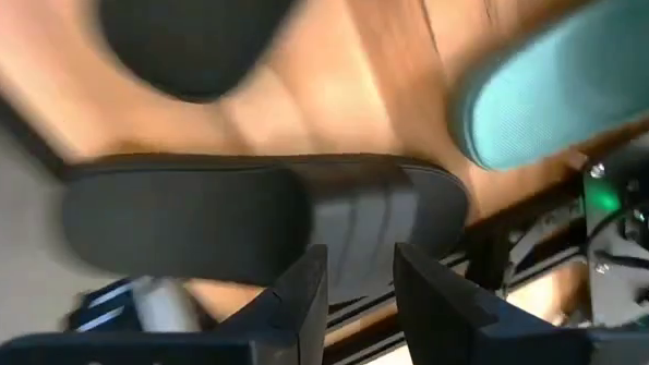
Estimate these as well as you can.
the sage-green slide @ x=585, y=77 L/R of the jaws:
right
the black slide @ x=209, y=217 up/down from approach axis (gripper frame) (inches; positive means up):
-1.4
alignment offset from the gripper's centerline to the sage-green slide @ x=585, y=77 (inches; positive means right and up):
6.2, 1.9
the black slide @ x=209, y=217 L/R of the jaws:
left
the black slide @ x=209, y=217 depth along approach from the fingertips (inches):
4.5
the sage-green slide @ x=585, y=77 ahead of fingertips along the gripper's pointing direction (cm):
15.0
